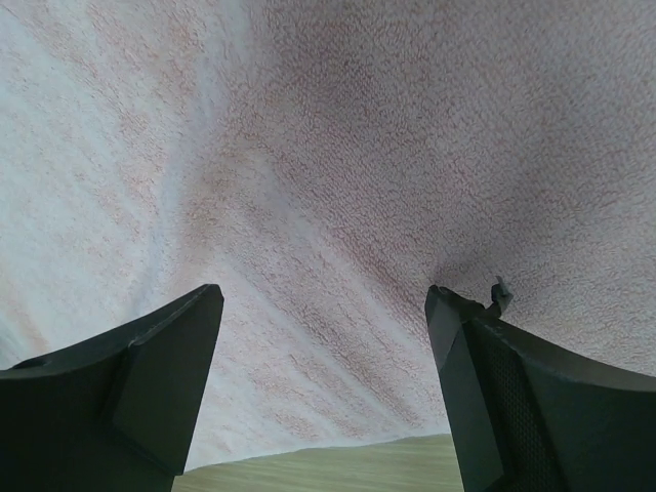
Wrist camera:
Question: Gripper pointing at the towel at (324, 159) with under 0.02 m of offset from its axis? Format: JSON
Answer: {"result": false}

